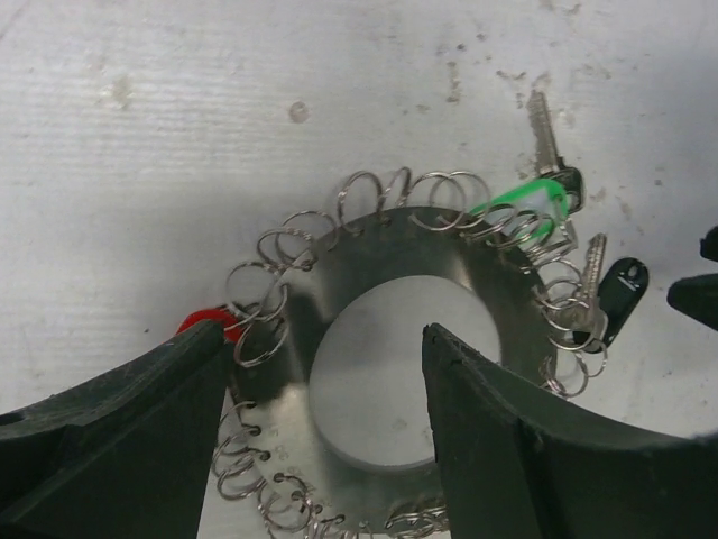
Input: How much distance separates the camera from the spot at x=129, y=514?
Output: The spot at x=129, y=514 has a depth from the camera of 0.079 metres.
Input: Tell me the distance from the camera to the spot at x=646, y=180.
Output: The depth of the spot at x=646, y=180 is 0.222 metres.
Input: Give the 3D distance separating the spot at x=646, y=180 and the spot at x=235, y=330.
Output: The spot at x=646, y=180 and the spot at x=235, y=330 are 0.191 metres apart.
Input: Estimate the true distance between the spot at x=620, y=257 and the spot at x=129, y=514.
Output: The spot at x=620, y=257 and the spot at x=129, y=514 are 0.221 metres apart.
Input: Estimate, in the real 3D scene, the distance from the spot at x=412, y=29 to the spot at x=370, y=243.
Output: The vector from the spot at x=412, y=29 to the spot at x=370, y=243 has a length of 0.080 metres.
